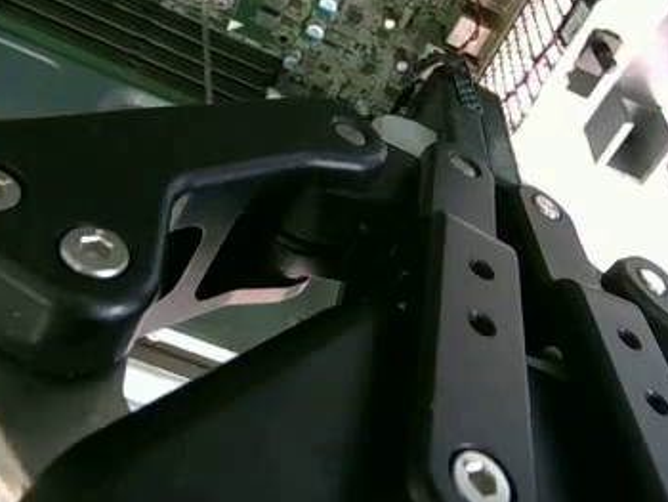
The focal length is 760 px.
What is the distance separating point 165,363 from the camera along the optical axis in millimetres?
279

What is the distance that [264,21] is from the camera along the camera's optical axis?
1.139 ft

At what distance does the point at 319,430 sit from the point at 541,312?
4.6 centimetres

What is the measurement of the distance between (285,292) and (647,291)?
0.055 metres

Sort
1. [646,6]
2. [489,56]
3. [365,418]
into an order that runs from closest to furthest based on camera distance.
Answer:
[365,418], [646,6], [489,56]

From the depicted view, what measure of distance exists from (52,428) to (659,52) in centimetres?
35.4

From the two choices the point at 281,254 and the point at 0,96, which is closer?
the point at 281,254

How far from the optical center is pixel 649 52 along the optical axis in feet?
1.162

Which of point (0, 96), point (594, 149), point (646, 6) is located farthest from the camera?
point (594, 149)

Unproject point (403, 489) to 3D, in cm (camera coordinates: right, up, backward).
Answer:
(0.6, -2.0, -6.6)

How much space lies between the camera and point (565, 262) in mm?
113

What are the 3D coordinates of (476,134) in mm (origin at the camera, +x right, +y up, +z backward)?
(27, 22, -143)

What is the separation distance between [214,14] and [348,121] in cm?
25.8

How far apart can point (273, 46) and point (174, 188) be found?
0.284 metres

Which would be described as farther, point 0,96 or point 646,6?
point 0,96

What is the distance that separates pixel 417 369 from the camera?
0.254 ft

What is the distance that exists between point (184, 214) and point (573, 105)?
0.139 m

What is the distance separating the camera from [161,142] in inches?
3.79

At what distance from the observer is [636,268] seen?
119 millimetres

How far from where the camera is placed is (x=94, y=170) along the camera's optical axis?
0.088 m

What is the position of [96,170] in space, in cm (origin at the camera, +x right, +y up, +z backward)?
(-2.7, 0.9, -8.8)

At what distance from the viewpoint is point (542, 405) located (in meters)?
0.090

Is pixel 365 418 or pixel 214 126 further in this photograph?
pixel 214 126
